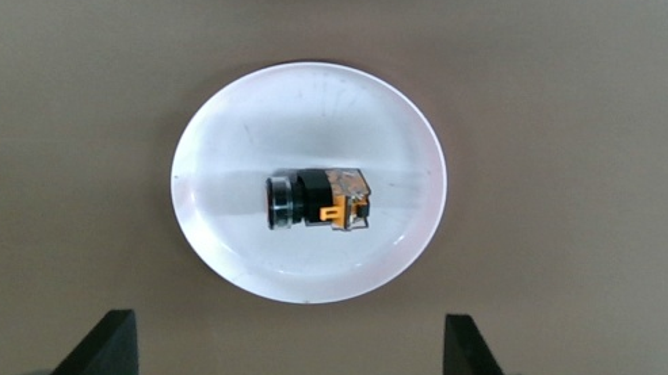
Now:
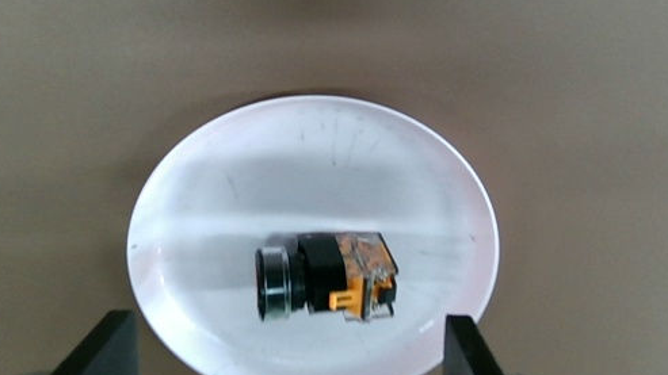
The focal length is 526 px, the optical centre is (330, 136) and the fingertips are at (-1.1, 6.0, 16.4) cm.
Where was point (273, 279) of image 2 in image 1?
[279, 199]
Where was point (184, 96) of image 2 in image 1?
[212, 65]
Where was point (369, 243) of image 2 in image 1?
[350, 175]
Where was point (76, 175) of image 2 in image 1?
[132, 126]
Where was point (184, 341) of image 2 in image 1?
[212, 254]
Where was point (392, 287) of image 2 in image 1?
[366, 205]
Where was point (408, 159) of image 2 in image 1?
[379, 112]
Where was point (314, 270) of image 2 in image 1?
[309, 190]
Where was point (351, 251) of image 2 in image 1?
[337, 180]
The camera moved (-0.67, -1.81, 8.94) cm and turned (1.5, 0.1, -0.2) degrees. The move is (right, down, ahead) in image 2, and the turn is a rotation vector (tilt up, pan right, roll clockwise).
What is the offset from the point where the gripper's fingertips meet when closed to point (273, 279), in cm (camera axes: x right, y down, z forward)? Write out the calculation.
Match in image 1: (279, 199)
Lens distortion: small
Without the rotation = (279, 199) rotated by (-1.5, -0.1, 0.2) degrees = (278, 213)
Shift in y = 213 - 279 = -66 px
Pixels from centre = 213 - 136 = 77 px
Depth = (focal length * move down - pixels from centre * move ahead) / shift = (526 * (-1.81) - 77 * 8.94) / (-66) = (-952.06 - 688.38) / (-66) = -1640.44 / (-66) = 24.9 cm
Right of the camera = (x - centre x) * depth / focal length = (273 - 330) * 24.9 / 526 = -2.7 cm
Down from the camera = (y - centre y) * depth / focal length = (279 - 136) * 24.9 / 526 = 6.8 cm
From the fingertips = (right, down, depth) - fingertips = (-2.7, 6.8, 24.9) - (-1.1, 6.0, 16.4) = (-1.6, 0.8, 8.5) cm
Would the fingertips close on that exact spot? no
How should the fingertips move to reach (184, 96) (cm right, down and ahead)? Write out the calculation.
Match in image 1: (212, 65)
Lens distortion: small
Without the rotation = (212, 65) rotated by (-1.5, -0.1, 0.2) degrees = (212, 79)
Shift in x = 212 - 184 = 28 px
Pixels from centre = 212 - 330 = -118 px
Depth = (focal length * move right - pixels from centre * move ahead) / shift = (526 * (-0.67) - (-118) * 8.94) / 28 = (-352.42 - (-1054.92)) / 28 = 702.5 / 28 = 25.1 cm
Right of the camera = (x - centre x) * depth / focal length = (184 - 330) * 25.1 / 526 = -7.0 cm
Down from the camera = (y - centre y) * depth / focal length = (96 - 136) * 25.1 / 526 = -1.9 cm
From the fingertips = (right, down, depth) - fingertips = (-7.0, -1.9, 25.1) - (-1.1, 6.0, 16.4) = (-5.9, -7.9, 8.7) cm
Would the fingertips close on that exact spot? no
